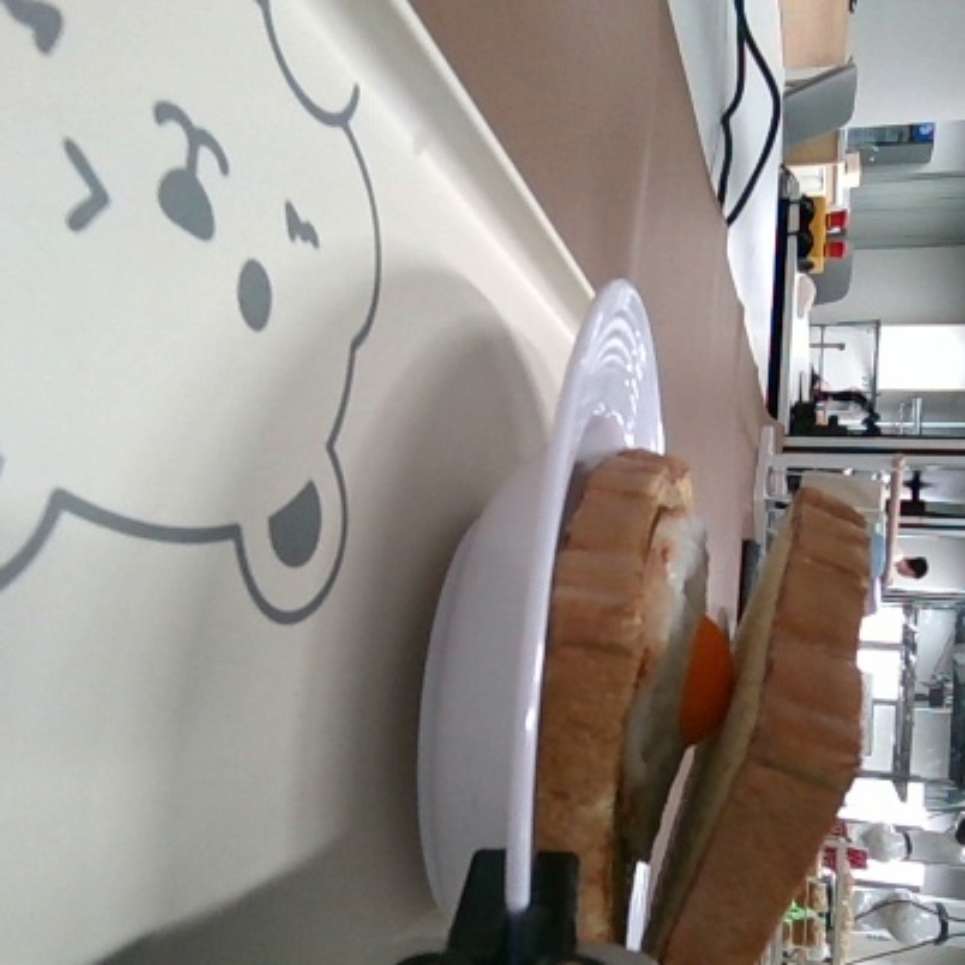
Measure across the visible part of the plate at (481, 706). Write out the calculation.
Physical span ≈ 13.4 cm
Edges: (438, 903), (624, 282)
Apparent span = √((624 - 438)² + (903 - 282)²) = 648 px
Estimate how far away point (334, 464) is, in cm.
17.1
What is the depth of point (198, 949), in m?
0.139
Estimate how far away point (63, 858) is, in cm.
11.3
